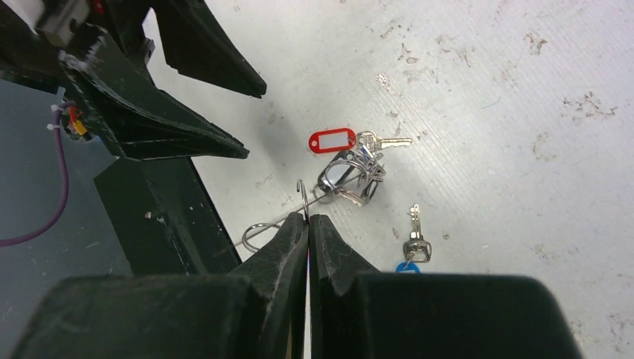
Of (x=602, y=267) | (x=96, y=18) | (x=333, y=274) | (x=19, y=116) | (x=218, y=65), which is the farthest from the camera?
(x=19, y=116)

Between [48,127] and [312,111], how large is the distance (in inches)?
14.60

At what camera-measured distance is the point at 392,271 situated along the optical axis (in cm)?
30.4

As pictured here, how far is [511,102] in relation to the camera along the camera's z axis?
11.23 inches

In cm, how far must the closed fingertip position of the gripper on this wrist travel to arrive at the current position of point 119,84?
11.1

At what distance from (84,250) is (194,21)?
0.36 metres

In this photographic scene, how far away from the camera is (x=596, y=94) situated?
26.7cm

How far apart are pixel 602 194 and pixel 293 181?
26.9 centimetres

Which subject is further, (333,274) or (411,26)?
(411,26)

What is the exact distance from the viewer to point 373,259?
0.31 m

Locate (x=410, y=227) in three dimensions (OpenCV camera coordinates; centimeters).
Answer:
(8.9, 4.5, 30.2)

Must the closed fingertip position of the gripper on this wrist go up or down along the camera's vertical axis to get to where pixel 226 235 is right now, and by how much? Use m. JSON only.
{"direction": "down", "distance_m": 0.044}

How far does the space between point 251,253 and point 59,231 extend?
0.29 m

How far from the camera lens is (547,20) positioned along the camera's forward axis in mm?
281

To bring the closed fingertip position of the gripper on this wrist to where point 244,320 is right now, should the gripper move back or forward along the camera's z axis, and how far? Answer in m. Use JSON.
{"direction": "back", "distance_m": 0.107}

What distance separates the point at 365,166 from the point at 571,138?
0.17m

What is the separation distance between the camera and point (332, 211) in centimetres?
32.5

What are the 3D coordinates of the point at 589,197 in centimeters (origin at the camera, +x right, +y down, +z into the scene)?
(22.6, 1.5, 26.3)

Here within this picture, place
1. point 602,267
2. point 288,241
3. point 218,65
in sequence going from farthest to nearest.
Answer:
point 602,267, point 218,65, point 288,241

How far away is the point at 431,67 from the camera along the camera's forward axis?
1.008 ft

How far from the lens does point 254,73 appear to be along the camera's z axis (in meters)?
0.24

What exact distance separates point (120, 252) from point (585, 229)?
18.99 inches

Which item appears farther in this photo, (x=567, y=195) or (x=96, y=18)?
(x=567, y=195)

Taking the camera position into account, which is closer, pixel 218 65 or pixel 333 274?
pixel 333 274

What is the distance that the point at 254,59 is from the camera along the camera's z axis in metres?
0.36

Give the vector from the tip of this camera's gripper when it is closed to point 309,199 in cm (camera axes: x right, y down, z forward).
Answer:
(-0.3, 0.3, 18.4)

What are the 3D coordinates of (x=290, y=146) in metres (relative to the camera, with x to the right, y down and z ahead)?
(-0.025, -0.034, 0.343)
